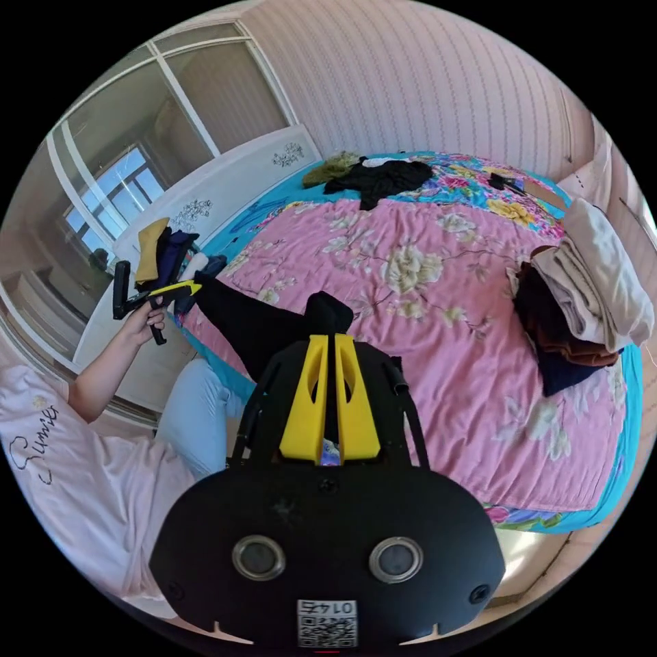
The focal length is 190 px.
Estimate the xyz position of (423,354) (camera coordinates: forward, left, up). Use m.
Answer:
(0.331, -0.175, -0.036)

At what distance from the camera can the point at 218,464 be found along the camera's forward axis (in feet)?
1.24

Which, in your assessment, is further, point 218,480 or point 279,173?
point 279,173

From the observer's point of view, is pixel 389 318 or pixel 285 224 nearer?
pixel 389 318

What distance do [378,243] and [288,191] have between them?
1.06 metres

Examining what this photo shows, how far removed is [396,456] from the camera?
2.18 inches

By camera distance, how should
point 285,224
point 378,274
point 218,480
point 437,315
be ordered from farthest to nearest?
point 285,224 → point 378,274 → point 437,315 → point 218,480

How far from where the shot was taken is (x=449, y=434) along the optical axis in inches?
9.90

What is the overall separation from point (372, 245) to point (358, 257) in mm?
65

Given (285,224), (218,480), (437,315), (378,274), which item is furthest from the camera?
(285,224)

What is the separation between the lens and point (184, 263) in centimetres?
68.8

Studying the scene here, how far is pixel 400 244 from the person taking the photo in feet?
1.67

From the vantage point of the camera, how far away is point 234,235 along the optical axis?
1.03m

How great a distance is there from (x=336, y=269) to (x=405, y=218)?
1.024 ft

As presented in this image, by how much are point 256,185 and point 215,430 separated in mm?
1595

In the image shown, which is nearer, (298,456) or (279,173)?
(298,456)

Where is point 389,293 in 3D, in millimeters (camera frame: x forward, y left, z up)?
(439, -145, 99)

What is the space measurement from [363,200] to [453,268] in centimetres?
52.3

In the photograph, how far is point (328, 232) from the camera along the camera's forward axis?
25.75 inches

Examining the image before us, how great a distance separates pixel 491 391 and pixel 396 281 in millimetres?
327

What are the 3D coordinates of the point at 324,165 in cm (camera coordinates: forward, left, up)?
(103.7, 3.6, 118.1)

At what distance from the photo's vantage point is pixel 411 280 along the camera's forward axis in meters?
0.44

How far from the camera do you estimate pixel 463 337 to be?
0.32 metres
